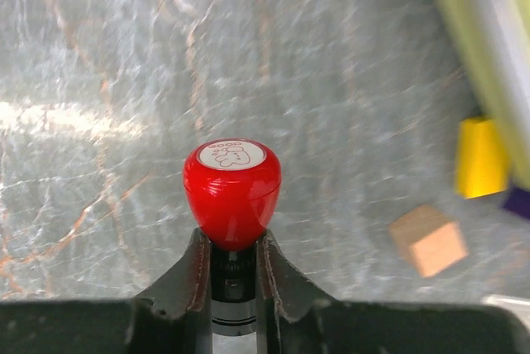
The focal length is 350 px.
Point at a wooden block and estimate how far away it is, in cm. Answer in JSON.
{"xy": [425, 232], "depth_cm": 21.6}
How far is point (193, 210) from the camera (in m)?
0.12
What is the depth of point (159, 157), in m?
0.20
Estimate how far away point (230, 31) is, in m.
0.18
